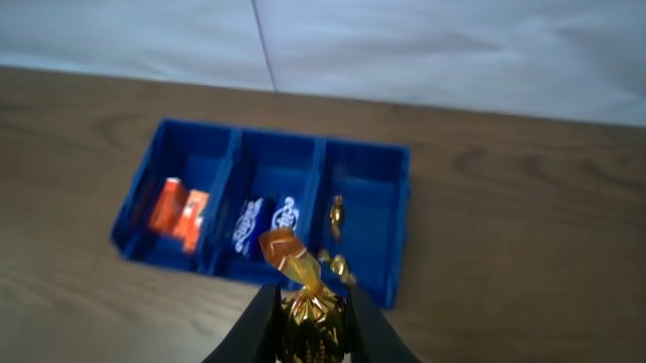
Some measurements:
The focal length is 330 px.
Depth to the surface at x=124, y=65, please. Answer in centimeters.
approx. 50.9 cm

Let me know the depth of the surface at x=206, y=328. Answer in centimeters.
approx. 36.9 cm

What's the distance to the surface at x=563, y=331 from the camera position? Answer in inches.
approx. 13.8 in

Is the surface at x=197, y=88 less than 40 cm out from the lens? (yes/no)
no

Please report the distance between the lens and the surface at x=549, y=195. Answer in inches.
approx. 16.6 in

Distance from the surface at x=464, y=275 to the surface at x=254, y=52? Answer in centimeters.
approx. 38.0 cm

